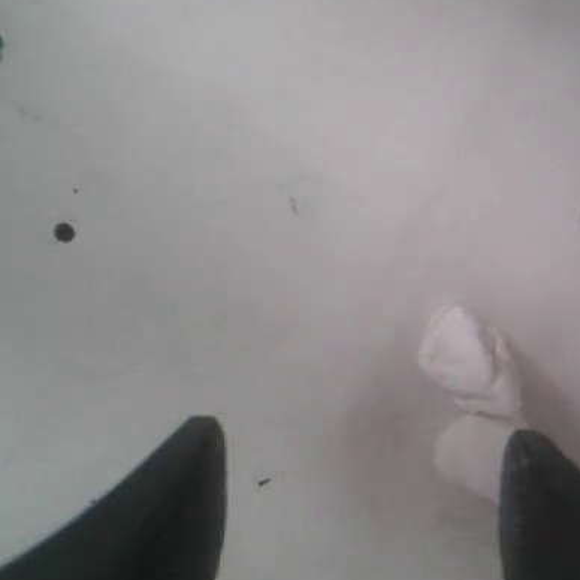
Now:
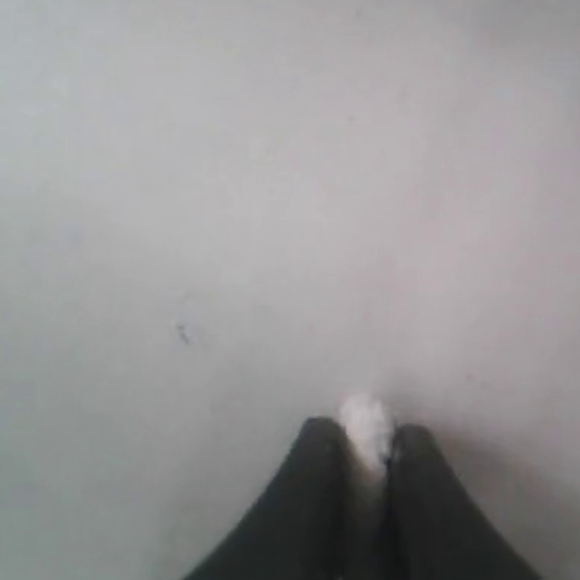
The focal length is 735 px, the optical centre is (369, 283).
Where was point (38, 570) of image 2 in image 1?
[159, 371]
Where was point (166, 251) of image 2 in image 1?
[291, 144]
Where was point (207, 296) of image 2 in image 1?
[314, 180]
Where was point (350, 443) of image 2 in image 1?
on the gripper
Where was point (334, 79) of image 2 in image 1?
[424, 38]
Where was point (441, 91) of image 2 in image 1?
[496, 57]
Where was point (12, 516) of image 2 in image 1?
[148, 327]
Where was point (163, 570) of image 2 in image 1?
[251, 382]
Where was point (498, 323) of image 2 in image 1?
[514, 226]
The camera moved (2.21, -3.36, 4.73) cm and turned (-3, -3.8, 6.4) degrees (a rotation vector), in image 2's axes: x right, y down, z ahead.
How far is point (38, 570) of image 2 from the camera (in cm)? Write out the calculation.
Same point in image 1: (159, 371)
Lens distortion: small
With the camera's turn undone = (159, 371) rotated by (3, 3.8, -6.4) degrees = (220, 351)
Parallax in y = 351 - 570 = -219 px
Pixels from centre = 351 - 283 = 68 px
Depth = (focal length * move down - pixels from centre * move ahead) / parallax = (735 * (-3.36) - 68 * 4.73) / (-219) = (-2469.6 - 321.64) / (-219) = -2791.24 / (-219) = 12.7 cm
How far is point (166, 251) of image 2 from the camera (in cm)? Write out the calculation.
Same point in image 1: (291, 144)
Lens distortion: small
With the camera's turn undone = (291, 144) rotated by (3, 3.8, -6.4) degrees = (322, 112)
Parallax in x = 322 - 166 = 156 px
Pixels from centre = 322 - 369 = -47 px
Depth = (focal length * move right - pixels from centre * move ahead) / parallax = (735 * 2.21 - (-47) * 4.73) / 156 = (1624.35 - (-222.31)) / 156 = 1846.66 / 156 = 11.8 cm
